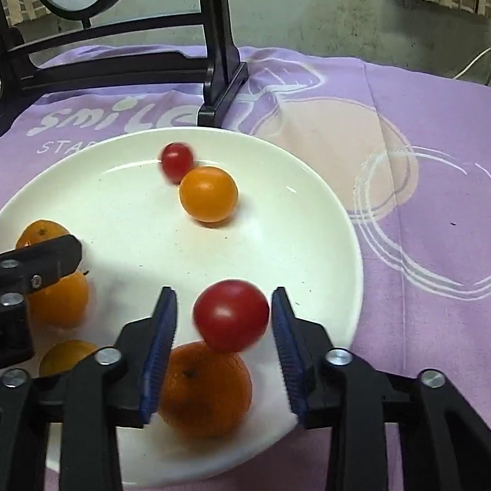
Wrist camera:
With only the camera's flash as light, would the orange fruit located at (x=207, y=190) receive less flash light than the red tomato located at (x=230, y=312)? Yes
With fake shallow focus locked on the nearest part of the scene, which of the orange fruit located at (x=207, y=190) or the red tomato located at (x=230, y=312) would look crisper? The red tomato
